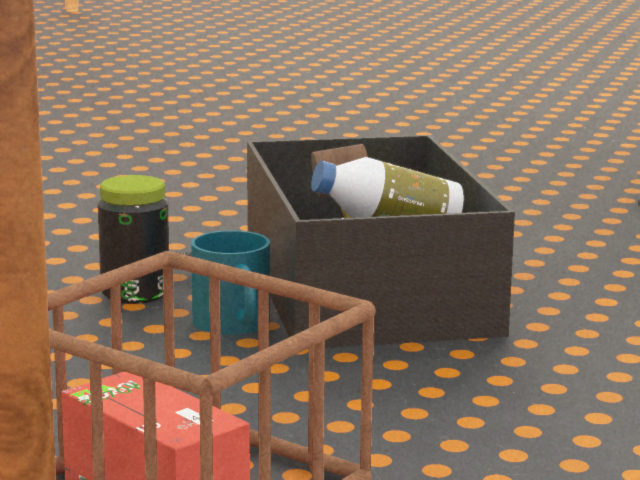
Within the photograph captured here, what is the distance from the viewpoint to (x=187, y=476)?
1014mm

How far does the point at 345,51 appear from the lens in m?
2.790

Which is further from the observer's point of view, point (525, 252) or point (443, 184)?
point (525, 252)

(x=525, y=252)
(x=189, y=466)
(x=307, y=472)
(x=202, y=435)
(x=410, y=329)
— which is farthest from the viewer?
(x=525, y=252)

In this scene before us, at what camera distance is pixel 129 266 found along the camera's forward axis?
3.772ft

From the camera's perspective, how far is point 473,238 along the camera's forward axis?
1378 mm

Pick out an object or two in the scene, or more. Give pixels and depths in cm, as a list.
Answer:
- bottle (385,189): 144.3 cm
- mug (231,294): 140.0 cm

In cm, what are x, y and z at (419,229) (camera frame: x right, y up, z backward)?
(8.9, 0.9, -136.5)

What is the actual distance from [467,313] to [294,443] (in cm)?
27.6

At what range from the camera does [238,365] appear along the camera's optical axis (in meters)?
0.964

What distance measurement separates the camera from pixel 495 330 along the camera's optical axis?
140.9 centimetres

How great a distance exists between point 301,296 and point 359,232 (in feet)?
0.844

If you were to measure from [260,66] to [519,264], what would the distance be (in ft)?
3.685

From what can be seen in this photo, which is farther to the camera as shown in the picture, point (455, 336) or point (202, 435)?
point (455, 336)

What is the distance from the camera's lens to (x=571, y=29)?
3045 millimetres

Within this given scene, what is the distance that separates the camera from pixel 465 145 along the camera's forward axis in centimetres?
211.6

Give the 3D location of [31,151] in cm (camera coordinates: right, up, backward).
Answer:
(-12.2, 3.7, -64.6)

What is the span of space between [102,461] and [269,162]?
66.0 cm
